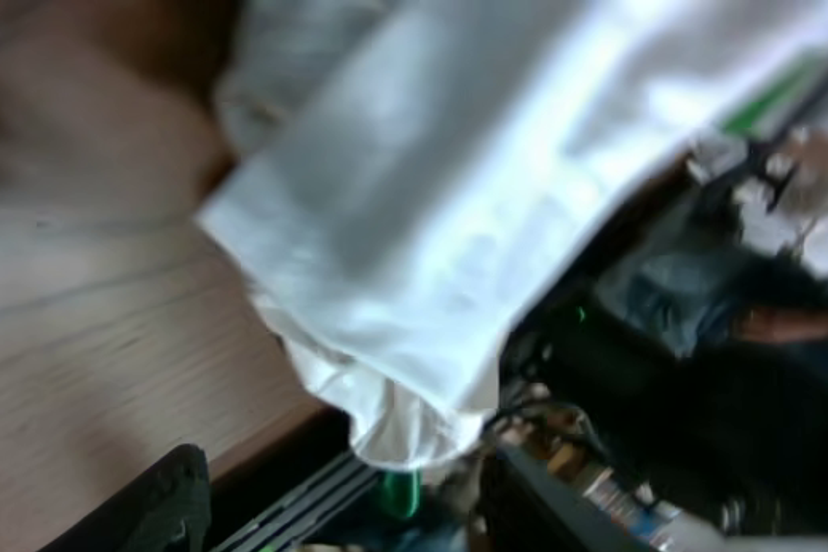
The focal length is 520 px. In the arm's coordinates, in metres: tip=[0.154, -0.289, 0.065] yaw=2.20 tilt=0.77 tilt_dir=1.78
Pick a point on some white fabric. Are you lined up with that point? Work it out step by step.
White fabric: pixel (404, 217)
Spot straight below the gripper: (155, 269)
Gap right in the picture ≈ 0.037 m
Gap up in the picture ≈ 0.027 m
Picture right, in the arm's axes = (cos(yaw), sin(yaw)) = (cos(2.20), sin(2.20)) = (-0.589, 0.808)
Picture up, in the arm's axes = (-sin(yaw), cos(yaw)) = (-0.808, -0.589)
Move = gap right · picture right + gap up · picture up = 0.037 · (-0.589, 0.808) + 0.027 · (-0.808, -0.589) = (-0.044, 0.014) m
Goal = tip + move = (0.154, -0.289) + (-0.044, 0.014) = (0.110, -0.275) m
Length of the move = √((-0.044)² + 0.014²) = 0.046 m
Lined up (within 0.02 m)? 0.046 ≥ 0.02, so no
